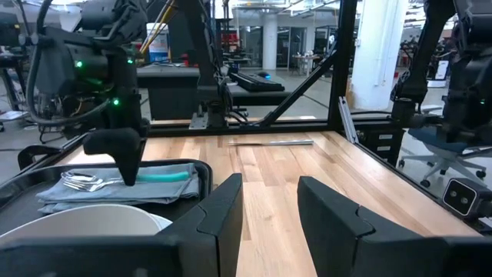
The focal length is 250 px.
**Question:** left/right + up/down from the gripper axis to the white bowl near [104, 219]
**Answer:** You'd move 172 millimetres left and 123 millimetres down.

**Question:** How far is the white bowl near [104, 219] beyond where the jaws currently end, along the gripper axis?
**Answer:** That'd be 134 millimetres.

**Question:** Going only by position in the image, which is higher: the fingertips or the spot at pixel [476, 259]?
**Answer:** In the image, the fingertips appear higher than the spot at pixel [476, 259].

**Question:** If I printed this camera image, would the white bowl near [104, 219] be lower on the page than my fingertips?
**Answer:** Yes.

